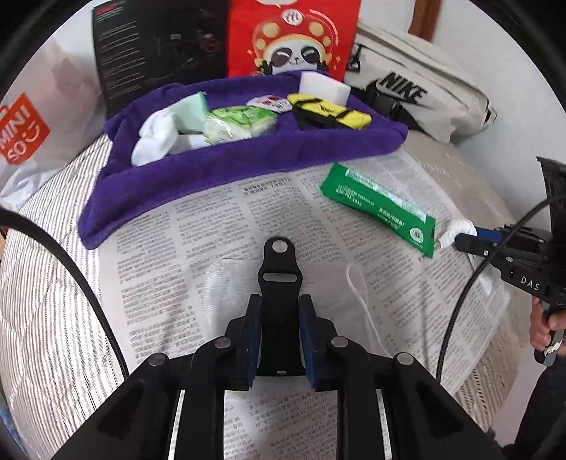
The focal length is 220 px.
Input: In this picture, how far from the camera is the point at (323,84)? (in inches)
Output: It's roughly 10.2 inches from the lens.
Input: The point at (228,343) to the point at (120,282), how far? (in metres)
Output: About 0.110 metres, straight-line.
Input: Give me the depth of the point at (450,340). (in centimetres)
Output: 12.4 centimetres or so.
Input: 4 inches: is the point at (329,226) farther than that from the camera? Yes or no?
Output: yes
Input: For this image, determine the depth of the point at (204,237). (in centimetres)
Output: Approximately 15.5 centimetres.
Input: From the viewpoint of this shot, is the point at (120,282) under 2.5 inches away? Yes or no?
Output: no
